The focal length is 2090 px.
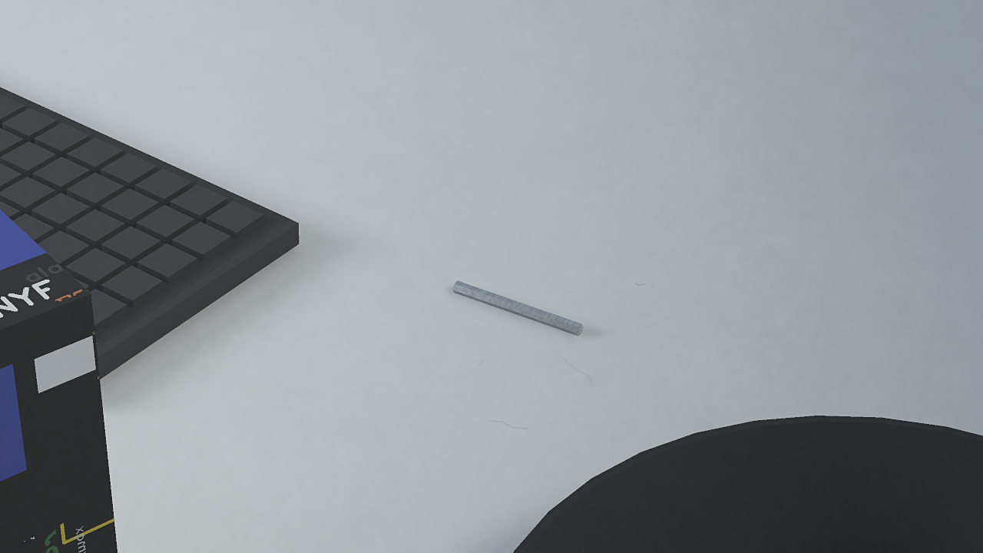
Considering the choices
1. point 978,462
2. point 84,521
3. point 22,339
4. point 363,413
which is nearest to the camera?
point 22,339

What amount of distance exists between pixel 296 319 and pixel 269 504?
0.11 metres

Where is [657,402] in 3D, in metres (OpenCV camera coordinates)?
(0.060, 0.045, 0.758)

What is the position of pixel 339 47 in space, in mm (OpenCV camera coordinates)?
(-70, -106, 965)

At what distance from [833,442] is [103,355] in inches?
10.33

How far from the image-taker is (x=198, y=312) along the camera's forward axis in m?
0.79

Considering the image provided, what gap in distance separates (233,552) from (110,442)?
2.89 inches

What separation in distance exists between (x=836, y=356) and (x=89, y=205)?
0.30 m

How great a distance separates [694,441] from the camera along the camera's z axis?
0.67 metres

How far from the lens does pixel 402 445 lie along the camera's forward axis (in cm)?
73.5

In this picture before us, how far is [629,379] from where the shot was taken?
76.8 cm

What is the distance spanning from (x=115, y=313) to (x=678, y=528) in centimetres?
23.0

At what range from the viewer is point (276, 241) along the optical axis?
817 mm

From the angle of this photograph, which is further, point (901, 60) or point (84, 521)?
point (901, 60)

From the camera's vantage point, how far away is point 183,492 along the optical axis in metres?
0.71

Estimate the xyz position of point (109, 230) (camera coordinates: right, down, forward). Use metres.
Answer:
(-0.147, -0.018, 0.808)

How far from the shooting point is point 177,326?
784 mm

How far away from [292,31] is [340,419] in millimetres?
286

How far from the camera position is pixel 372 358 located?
775 mm

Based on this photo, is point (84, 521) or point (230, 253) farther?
point (230, 253)

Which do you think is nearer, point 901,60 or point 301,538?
point 301,538

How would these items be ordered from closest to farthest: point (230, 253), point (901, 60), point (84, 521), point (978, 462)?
point (84, 521), point (978, 462), point (230, 253), point (901, 60)

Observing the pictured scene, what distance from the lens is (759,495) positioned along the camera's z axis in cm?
67.9
